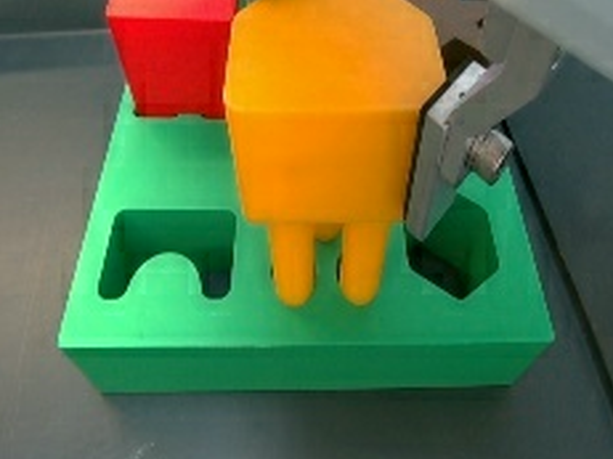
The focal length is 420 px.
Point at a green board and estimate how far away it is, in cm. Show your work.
Position in the image: (173, 287)
Endpoints: (86, 235), (551, 335)
Apparent size = √((551 - 86)² + (335 - 235)²) = 476 px
True size ≈ 23.0 cm
Distance from the camera = focal length × true size / apparent size = 420 × 23.0 / 476 = 20.3 cm
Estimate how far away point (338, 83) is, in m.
0.110
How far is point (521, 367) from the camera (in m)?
0.217
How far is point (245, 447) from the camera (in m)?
0.213
